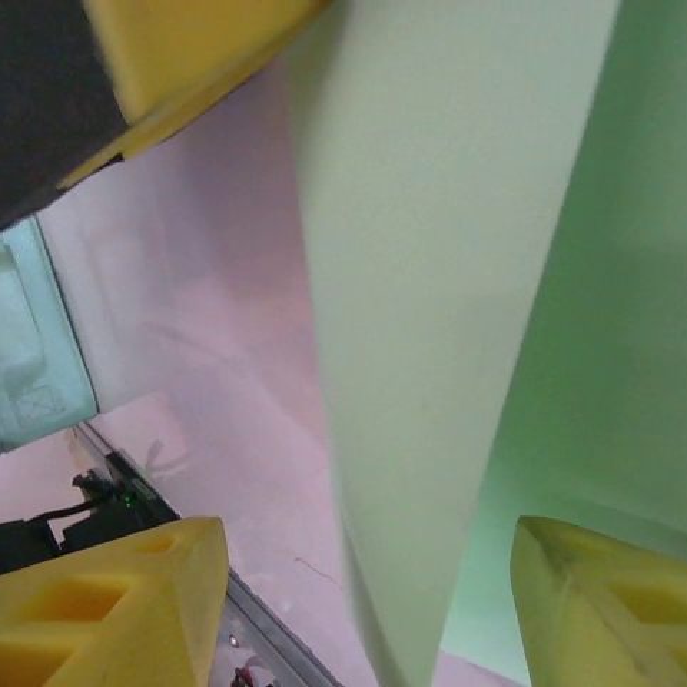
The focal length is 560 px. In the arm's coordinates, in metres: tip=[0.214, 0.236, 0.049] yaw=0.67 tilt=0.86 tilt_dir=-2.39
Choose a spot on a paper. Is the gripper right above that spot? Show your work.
Paper: at (451, 215)
Going straight down, the gripper lands at: (512, 445)
Offset right in the image ~ -0.021 m
Offset up in the image ~ 0.043 m
Image right, in the arm's axes = (cos(yaw), sin(yaw)) = (cos(0.67), sin(0.67)) = (0.784, 0.621)
Image up, in the arm's axes = (-sin(yaw), cos(yaw)) = (-0.621, 0.784)
Move = offset right * image right + offset up * image up = -0.021 * (0.784, 0.621) + 0.043 * (-0.621, 0.784) = (-0.043, 0.021) m
Target = tip + move = (0.214, 0.236) + (-0.043, 0.021) = (0.171, 0.257) m
Length of the move = sqrt((-0.043)**2 + 0.021**2) = 0.048 m
Lined up (within 0.02 m)? 0.048 >= 0.02, so no
